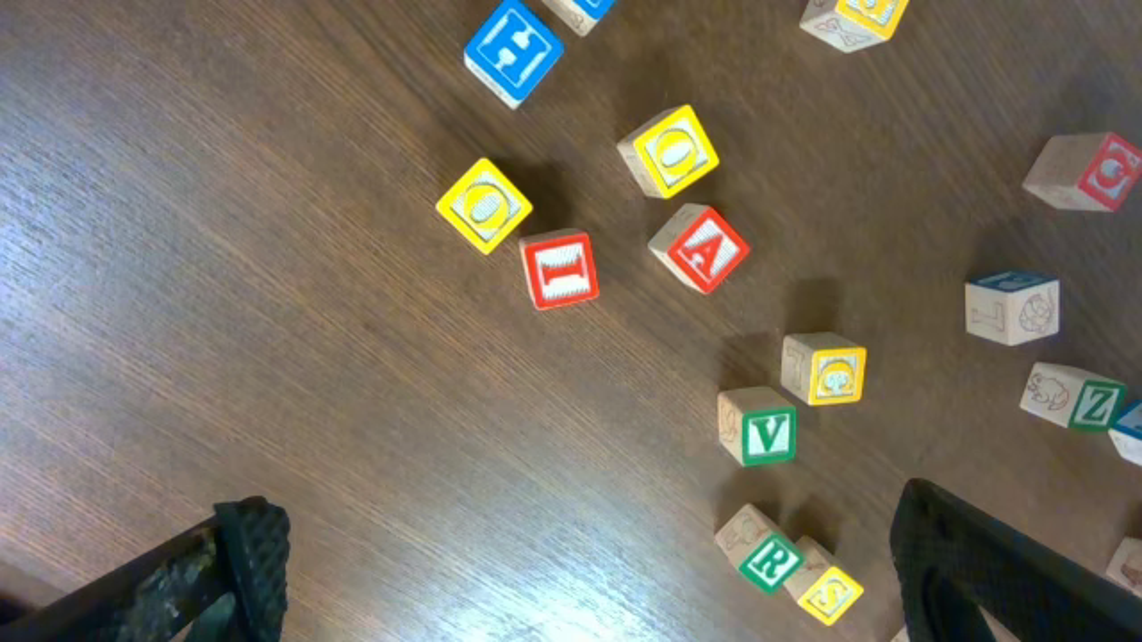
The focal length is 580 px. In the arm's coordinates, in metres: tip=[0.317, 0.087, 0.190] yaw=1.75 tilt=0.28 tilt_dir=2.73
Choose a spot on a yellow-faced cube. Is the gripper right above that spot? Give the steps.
Yellow-faced cube: at (482, 205)
Going straight down, the gripper lands at: (505, 300)
Gap right in the picture ≈ -0.011 m
Gap up in the picture ≈ 0.048 m
Picture right, in the arm's axes = (cos(yaw), sin(yaw)) = (cos(1.75), sin(1.75)) = (-0.178, 0.984)
Picture up, in the arm's axes = (-sin(yaw), cos(yaw)) = (-0.984, -0.178)
Move = gap right × picture right + gap up × picture up = -0.011 × (-0.178, 0.984) + 0.048 × (-0.984, -0.178) = (-0.045, -0.019) m
New position = tip + move = (0.317, 0.087) + (-0.045, -0.019) = (0.272, 0.068) m
Distance to move = √((-0.045)² + (-0.019)²) = 0.049 m
Lined up (within 0.02 m)? 0.049 ≥ 0.02, so no
